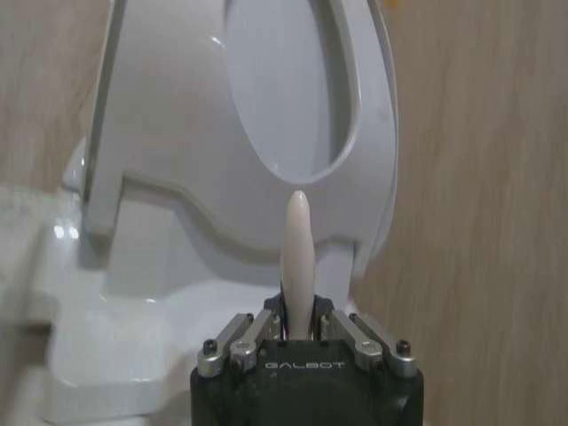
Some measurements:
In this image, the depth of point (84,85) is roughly 48.3 centimeters.
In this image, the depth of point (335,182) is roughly 36.3 centimeters.
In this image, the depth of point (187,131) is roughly 26.0 centimeters.
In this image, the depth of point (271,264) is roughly 36.2 centimeters.
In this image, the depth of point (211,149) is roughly 27.2 centimeters.
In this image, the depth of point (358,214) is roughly 39.1 centimeters.
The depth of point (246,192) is 29.7 centimeters.
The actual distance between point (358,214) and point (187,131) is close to 23.6 centimeters.
